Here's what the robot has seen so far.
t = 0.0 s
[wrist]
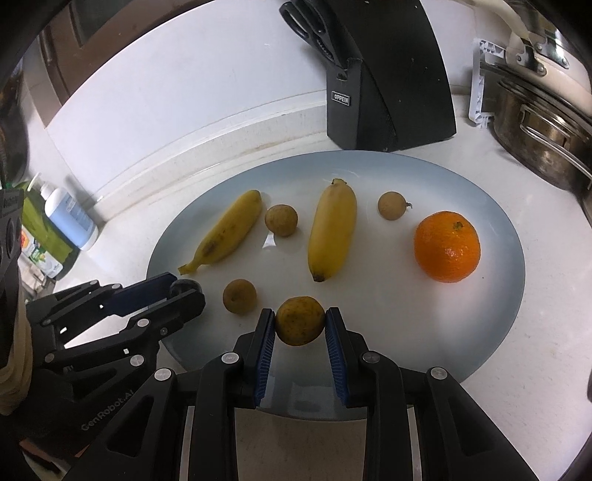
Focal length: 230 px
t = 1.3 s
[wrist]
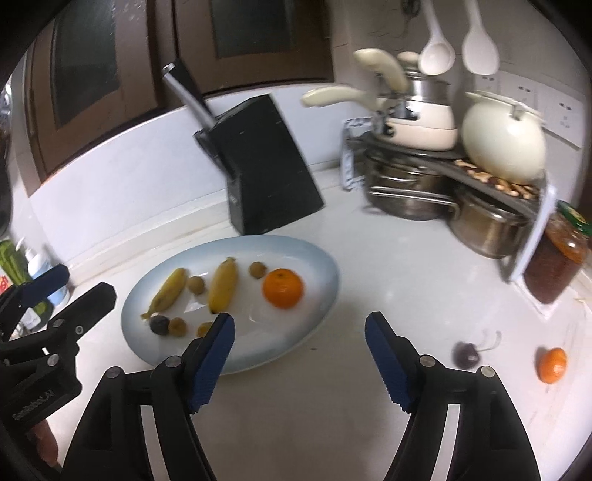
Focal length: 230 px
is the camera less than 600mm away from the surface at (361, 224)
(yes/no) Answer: yes
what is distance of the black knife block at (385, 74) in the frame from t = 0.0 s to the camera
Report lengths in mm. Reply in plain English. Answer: Close to 160mm.
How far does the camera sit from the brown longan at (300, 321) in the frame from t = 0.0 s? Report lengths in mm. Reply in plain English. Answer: The camera is 110mm from the brown longan at (300, 321) in the frame from t = 0.0 s.
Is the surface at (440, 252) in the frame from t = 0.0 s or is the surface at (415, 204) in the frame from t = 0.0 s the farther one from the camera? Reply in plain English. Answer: The surface at (415, 204) in the frame from t = 0.0 s is farther.
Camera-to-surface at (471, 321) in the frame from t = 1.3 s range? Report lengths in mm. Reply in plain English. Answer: Approximately 216mm.
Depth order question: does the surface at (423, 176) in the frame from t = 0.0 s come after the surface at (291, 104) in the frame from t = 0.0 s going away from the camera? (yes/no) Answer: no
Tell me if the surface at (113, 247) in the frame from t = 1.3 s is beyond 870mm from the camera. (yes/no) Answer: no
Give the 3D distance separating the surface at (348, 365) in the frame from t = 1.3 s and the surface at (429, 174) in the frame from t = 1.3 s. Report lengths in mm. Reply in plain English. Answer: Approximately 323mm.
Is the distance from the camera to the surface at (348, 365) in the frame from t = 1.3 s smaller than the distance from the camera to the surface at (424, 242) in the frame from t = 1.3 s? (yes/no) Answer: yes
